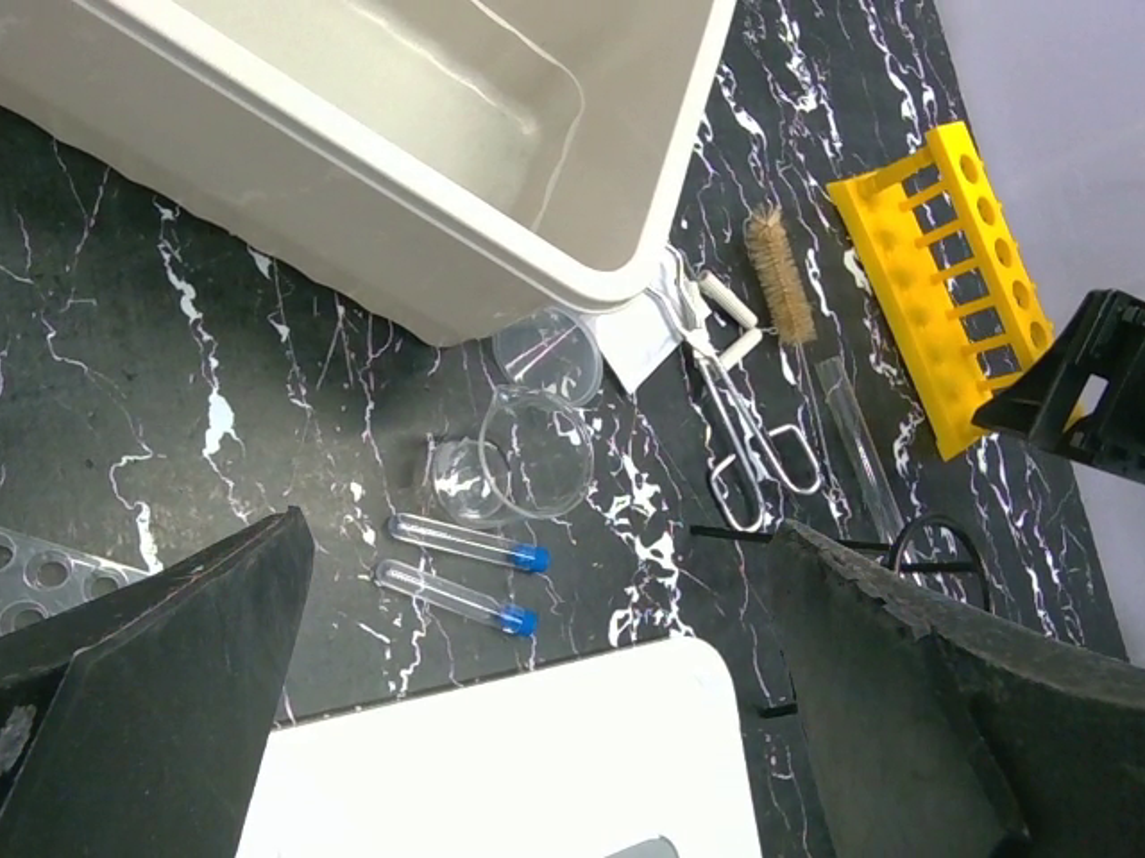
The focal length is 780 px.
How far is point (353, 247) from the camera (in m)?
0.316
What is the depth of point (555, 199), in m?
0.398
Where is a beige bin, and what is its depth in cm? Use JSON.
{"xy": [433, 143], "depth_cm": 42.4}
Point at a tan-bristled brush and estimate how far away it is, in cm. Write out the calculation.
Position in the image: (771, 254)
Opposite edges: (757, 210), (800, 343)
Size in pixels = √((800 − 757)² + (343 − 210)²) = 140 px
Actual size ≈ 9.4 cm
Depth = focal length × actual size ÷ size in pixels = 780 × 9.4 ÷ 140 = 52.4 cm
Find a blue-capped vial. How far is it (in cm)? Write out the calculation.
Position in the image: (433, 535)
Opposite edges: (389, 524), (547, 562)
Size in pixels = √((547 − 389)² + (562 − 524)²) = 163 px
Actual size ≈ 8.3 cm
Depth = focal length × actual size ÷ size in pixels = 780 × 8.3 ÷ 163 = 39.7 cm
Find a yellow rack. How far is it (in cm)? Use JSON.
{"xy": [891, 242], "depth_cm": 60.8}
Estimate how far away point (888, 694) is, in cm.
9.7
